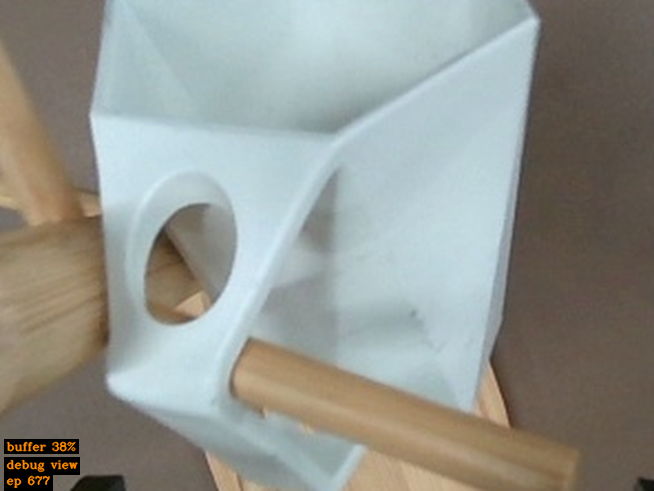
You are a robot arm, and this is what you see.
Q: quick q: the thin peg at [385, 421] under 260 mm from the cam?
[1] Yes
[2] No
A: [1] Yes
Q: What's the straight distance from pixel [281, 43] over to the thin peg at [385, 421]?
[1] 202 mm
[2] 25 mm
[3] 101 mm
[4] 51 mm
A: [3] 101 mm
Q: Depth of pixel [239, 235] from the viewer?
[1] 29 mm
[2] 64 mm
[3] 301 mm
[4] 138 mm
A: [4] 138 mm
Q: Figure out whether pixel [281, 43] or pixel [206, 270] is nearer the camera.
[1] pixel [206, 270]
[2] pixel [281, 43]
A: [1] pixel [206, 270]
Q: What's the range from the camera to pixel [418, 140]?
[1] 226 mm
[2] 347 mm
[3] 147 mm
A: [3] 147 mm
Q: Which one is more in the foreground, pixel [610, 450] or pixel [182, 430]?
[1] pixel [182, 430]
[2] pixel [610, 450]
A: [1] pixel [182, 430]
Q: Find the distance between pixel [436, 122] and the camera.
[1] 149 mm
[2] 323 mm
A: [1] 149 mm
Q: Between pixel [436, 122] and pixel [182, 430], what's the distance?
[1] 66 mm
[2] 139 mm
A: [1] 66 mm
